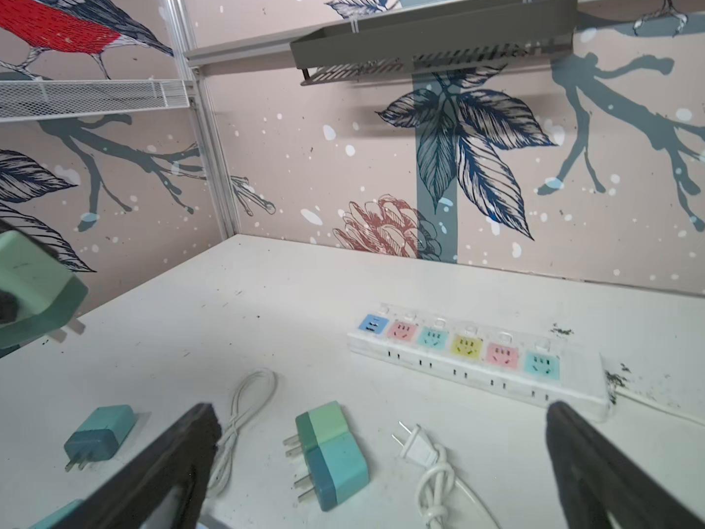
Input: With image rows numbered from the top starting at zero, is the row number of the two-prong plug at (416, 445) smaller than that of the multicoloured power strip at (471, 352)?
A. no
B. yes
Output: A
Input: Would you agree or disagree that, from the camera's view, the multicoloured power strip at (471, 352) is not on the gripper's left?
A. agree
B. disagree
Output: A
